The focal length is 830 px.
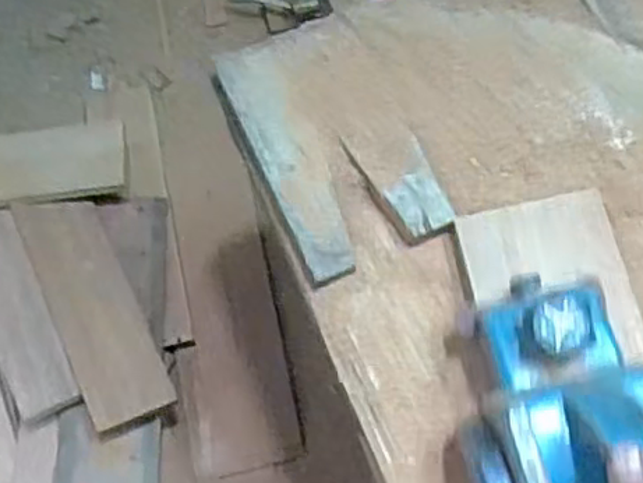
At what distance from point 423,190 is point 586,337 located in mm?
176

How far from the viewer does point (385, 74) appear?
25.84 inches

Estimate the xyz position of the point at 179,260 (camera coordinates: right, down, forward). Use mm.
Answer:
(-205, 27, 1207)

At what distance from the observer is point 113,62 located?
1.361 m

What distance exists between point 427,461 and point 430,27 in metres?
0.346

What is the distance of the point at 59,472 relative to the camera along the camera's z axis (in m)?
1.066

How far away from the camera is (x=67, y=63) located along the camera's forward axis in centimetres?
136.1

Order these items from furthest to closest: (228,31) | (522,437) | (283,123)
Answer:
(228,31)
(283,123)
(522,437)

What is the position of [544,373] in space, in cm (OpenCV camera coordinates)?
(13.5, 8.0, 50.2)

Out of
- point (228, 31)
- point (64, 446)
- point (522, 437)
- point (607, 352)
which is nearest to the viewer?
point (522, 437)

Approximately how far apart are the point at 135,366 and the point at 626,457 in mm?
796

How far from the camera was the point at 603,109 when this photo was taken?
65.1cm

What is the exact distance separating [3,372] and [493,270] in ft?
2.414

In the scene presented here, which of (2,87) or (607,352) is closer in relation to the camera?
(607,352)

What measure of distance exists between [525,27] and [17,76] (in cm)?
94.9

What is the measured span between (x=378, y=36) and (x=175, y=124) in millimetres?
682

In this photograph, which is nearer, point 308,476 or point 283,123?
point 283,123

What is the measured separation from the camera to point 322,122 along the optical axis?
63.4cm

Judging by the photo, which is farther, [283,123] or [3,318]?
[3,318]

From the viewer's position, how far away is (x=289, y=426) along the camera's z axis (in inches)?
45.25

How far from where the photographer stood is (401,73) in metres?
0.659

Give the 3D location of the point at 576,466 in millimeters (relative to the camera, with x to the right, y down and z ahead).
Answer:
(140, 124, 455)

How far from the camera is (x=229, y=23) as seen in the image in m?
1.347
